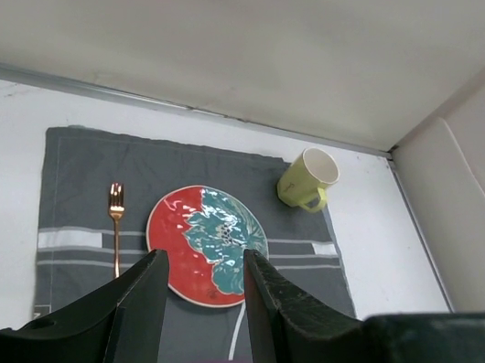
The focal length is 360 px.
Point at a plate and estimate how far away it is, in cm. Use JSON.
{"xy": [199, 224], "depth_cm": 61.0}
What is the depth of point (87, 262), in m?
0.505
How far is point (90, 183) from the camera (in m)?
0.567
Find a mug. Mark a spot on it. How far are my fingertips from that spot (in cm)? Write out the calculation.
Where the fingertips would meet: pixel (203, 255), depth ≈ 14.9 cm
Mug: pixel (303, 184), depth ≈ 65.9 cm
Ahead = object depth − fingertip depth = 65.9 − 14.9 = 51.0 cm
Right of the fingertips ≈ 16.4 cm
Down from the fingertips ≈ -7.6 cm
Total distance = √(ahead² + right² + down²) = √(51.0² + 16.4² + (-7.6)²) = 54.1 cm
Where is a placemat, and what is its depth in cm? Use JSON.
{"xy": [85, 160], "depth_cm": 58.3}
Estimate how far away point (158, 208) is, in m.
0.580
